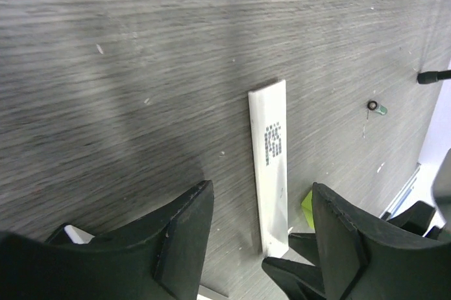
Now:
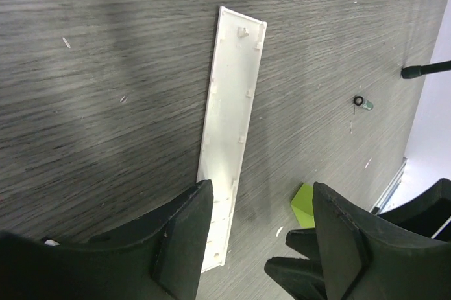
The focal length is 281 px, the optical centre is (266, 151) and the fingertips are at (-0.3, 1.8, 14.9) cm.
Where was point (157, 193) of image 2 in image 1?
[174, 190]
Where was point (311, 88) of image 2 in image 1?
[325, 92]
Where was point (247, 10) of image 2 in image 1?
[265, 17]
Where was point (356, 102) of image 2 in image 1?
[370, 107]
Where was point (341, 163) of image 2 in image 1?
[353, 167]
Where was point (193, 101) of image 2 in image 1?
[211, 103]
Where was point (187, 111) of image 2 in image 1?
[205, 113]
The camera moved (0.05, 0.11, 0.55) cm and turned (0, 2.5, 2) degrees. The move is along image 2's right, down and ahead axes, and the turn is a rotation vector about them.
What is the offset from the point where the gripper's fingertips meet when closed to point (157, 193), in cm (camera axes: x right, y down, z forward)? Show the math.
Match in image 1: (174, 190)
Lens distortion: small
Without the rotation = (174, 190) rotated by (0, -2.5, -2) degrees = (162, 194)
Parallax in x = 162 − 157 = 5 px, too small to triangulate
Depth ≈ 13.2 cm
Right of the camera = (x − centre x) × depth / focal length = (157 − 266) × 13.2 / 281 = -5.1 cm
Down from the camera = (y − centre y) × depth / focal length = (193 − 151) × 13.2 / 281 = 2.0 cm
Offset = (right, down, depth) − fingertips = (-5.1, 2.0, 13.2) − (-0.3, 1.8, 14.9) = (-4.8, 0.2, -1.7) cm
Between the fingers? maybe
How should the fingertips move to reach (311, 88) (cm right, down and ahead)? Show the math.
Match in image 1: (325, 92)
Lens distortion: small
Without the rotation = (325, 92) rotated by (0, -2.5, -2) degrees = (310, 91)
Parallax in y = 91 − 88 = 3 px, too small to triangulate
Depth ≈ 21.7 cm
Right of the camera = (x − centre x) × depth / focal length = (311 − 266) × 21.7 / 281 = 3.5 cm
Down from the camera = (y − centre y) × depth / focal length = (88 − 151) × 21.7 / 281 = -4.9 cm
Offset = (right, down, depth) − fingertips = (3.5, -4.9, 21.7) − (-0.3, 1.8, 14.9) = (3.8, -6.7, 6.8) cm
Between the fingers? no
